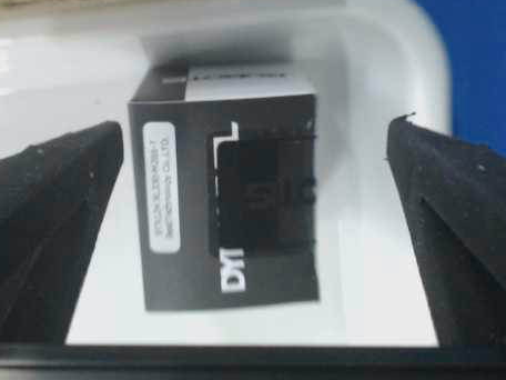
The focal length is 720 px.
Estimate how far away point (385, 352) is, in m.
0.07
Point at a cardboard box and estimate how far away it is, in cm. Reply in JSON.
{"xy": [223, 135], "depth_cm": 17.7}
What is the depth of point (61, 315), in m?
0.12
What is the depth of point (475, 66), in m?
0.23
